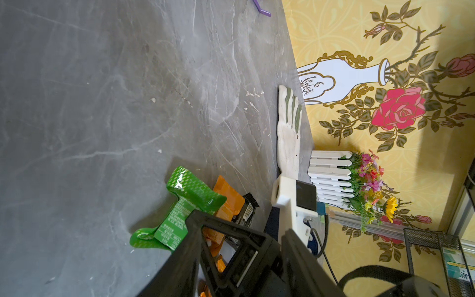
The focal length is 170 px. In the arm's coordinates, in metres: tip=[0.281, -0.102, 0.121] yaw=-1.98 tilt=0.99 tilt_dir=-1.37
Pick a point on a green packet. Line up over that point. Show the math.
Green packet: at (195, 195)
Spot straight below the gripper: (149, 199)
Offset right in the image ≈ 0.042 m
Offset up in the image ≈ -0.001 m
Image right, in the arm's axes = (cos(yaw), sin(yaw)) = (cos(-1.98), sin(-1.98)) = (-0.398, -0.917)
Image up, in the arm's axes = (-sin(yaw), cos(yaw)) = (0.917, -0.398)
Move = offset right × image right + offset up × image up = 0.042 × (-0.398, -0.917) + (-0.001) × (0.917, -0.398) = (-0.018, -0.038) m
Goal = tip + move = (0.281, -0.102) + (-0.018, -0.038) = (0.263, -0.140) m
Distance to move = √((-0.018)² + (-0.038)²) = 0.042 m
Lined up before moving (within 0.02 m)? 0.042 ≥ 0.02, so no
